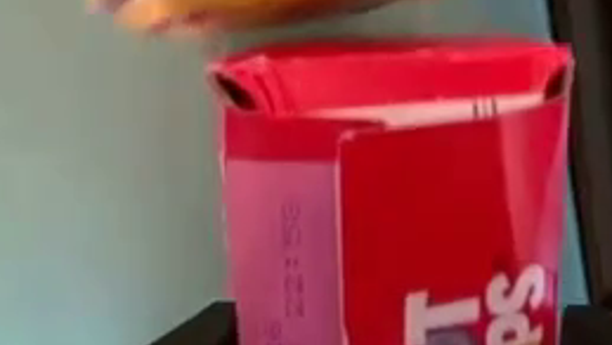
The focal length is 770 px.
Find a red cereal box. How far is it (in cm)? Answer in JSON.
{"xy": [395, 138], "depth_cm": 8.3}
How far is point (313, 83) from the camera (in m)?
0.081
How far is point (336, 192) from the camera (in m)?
0.083
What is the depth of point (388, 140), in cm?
8.2
